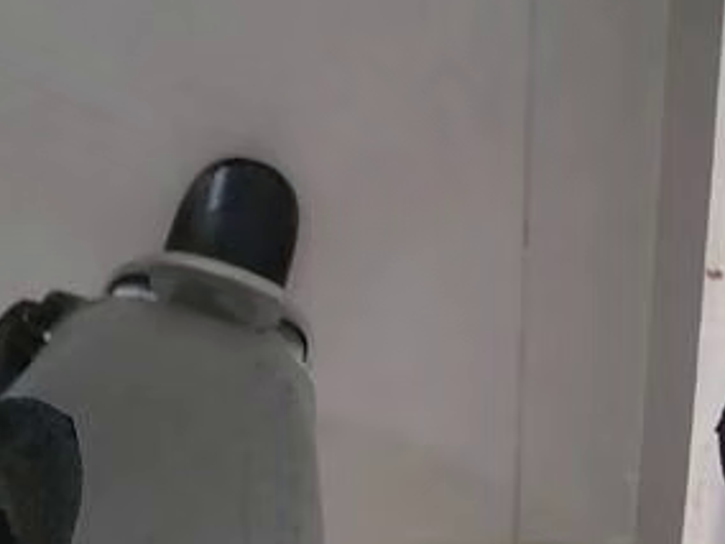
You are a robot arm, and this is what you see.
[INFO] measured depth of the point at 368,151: 24.1in.
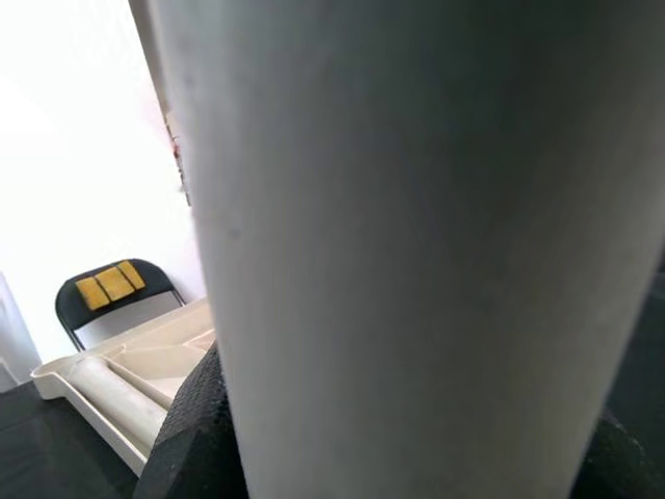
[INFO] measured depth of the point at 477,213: 1.7in.
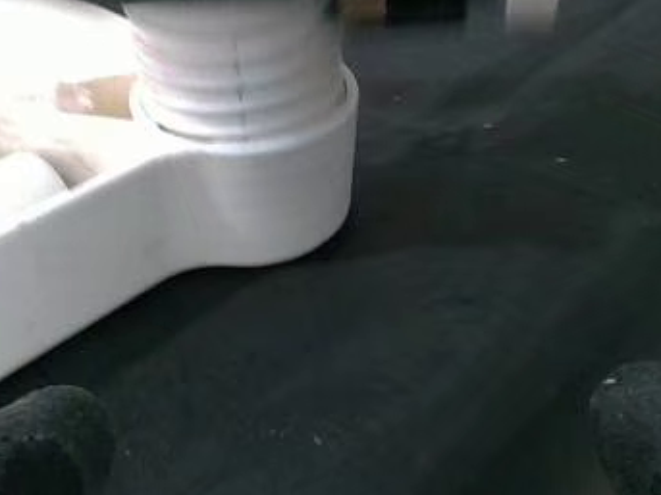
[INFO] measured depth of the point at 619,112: 9.9in.
